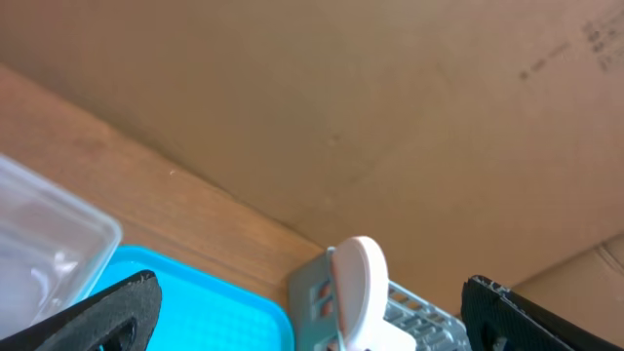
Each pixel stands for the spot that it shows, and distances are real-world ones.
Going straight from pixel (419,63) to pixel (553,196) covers 461 mm.
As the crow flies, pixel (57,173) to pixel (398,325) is 708 mm.
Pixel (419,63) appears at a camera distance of 494 mm.
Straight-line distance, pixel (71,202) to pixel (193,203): 259 mm.
